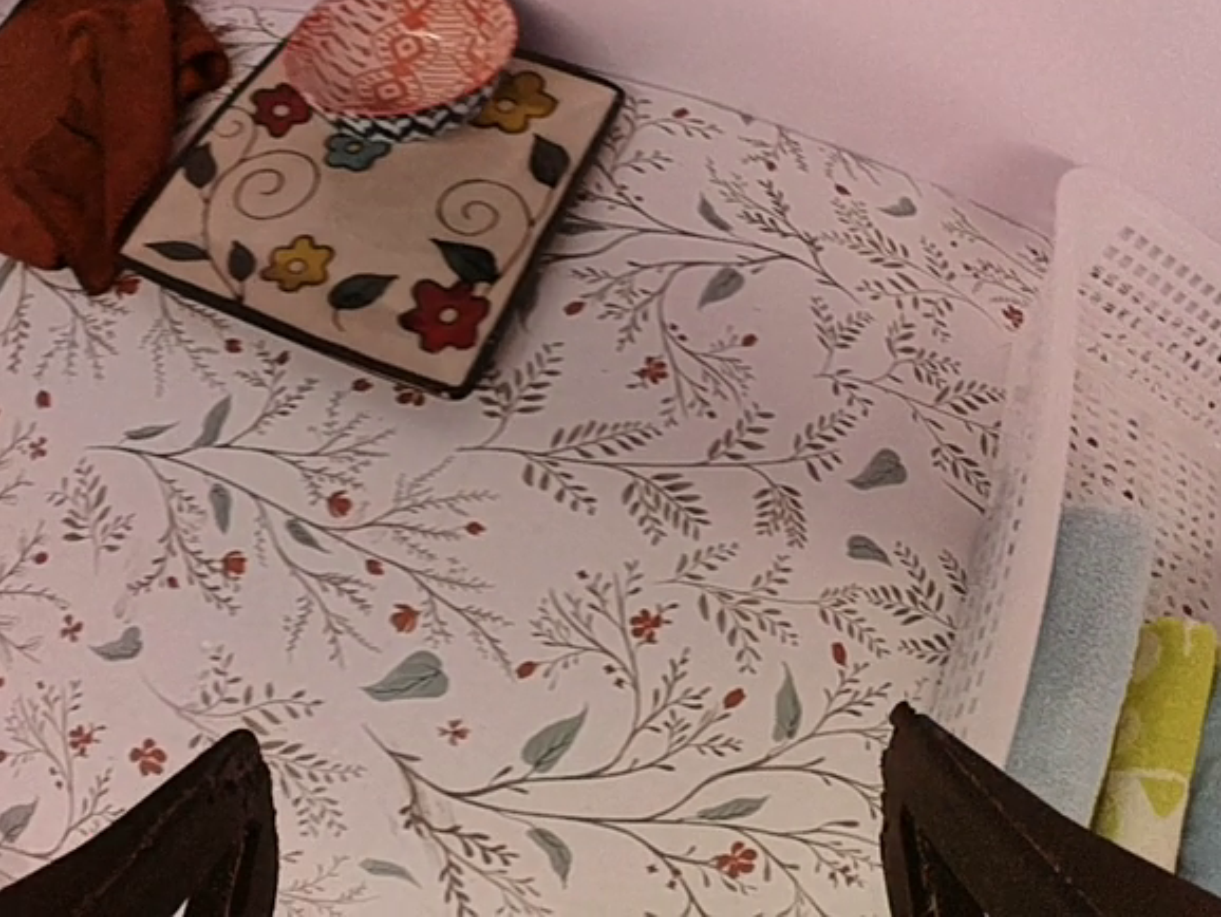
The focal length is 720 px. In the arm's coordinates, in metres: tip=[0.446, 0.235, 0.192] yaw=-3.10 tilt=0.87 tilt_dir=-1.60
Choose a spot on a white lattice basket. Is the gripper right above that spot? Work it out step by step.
White lattice basket: at (1122, 415)
Going straight down, the gripper lands at: (544, 737)
Error right in the image ≈ 0.332 m
Error up in the image ≈ 0.134 m
Image right, in the arm's axes = (cos(yaw), sin(yaw)) = (cos(-3.10), sin(-3.10)) = (-0.999, -0.042)
Image up, in the arm's axes = (-sin(yaw), cos(yaw)) = (0.042, -0.999)
Move = error right × image right + error up × image up = 0.332 × (-0.999, -0.042) + 0.134 × (0.042, -0.999) = (-0.326, -0.148) m
Target = tip + move = (0.446, 0.235) + (-0.326, -0.148) = (0.120, 0.087) m
Distance to move = √((-0.326)² + (-0.148)²) = 0.358 m
Lined up (within 0.02 m)? 0.358 ≥ 0.02, so no
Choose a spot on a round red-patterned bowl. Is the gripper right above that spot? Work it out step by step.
Round red-patterned bowl: at (404, 51)
Going straight down, the gripper lands at: (544, 737)
Error right in the image ≈ -0.078 m
Error up in the image ≈ 0.343 m
Image right, in the arm's axes = (cos(yaw), sin(yaw)) = (cos(-3.10), sin(-3.10)) = (-0.999, -0.042)
Image up, in the arm's axes = (-sin(yaw), cos(yaw)) = (0.042, -0.999)
Move = error right × image right + error up × image up = -0.078 × (-0.999, -0.042) + 0.343 × (0.042, -0.999) = (0.092, -0.339) m
Target = tip + move = (0.446, 0.235) + (0.092, -0.339) = (0.538, -0.104) m
Distance to move = √(0.092² + (-0.339)²) = 0.351 m
Lined up (within 0.02 m)? 0.351 ≥ 0.02, so no
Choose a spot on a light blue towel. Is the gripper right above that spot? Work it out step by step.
Light blue towel: at (1103, 552)
Going straight down, the gripper lands at: (544, 737)
Error right in the image ≈ 0.222 m
Error up in the image ≈ 0.046 m
Image right, in the arm's axes = (cos(yaw), sin(yaw)) = (cos(-3.10), sin(-3.10)) = (-0.999, -0.042)
Image up, in the arm's axes = (-sin(yaw), cos(yaw)) = (0.042, -0.999)
Move = error right × image right + error up × image up = 0.222 × (-0.999, -0.042) + 0.046 × (0.042, -0.999) = (-0.220, -0.055) m
Target = tip + move = (0.446, 0.235) + (-0.220, -0.055) = (0.226, 0.180) m
Distance to move = √((-0.220)² + (-0.055)²) = 0.227 m
Lined up (within 0.02 m)? 0.227 ≥ 0.02, so no
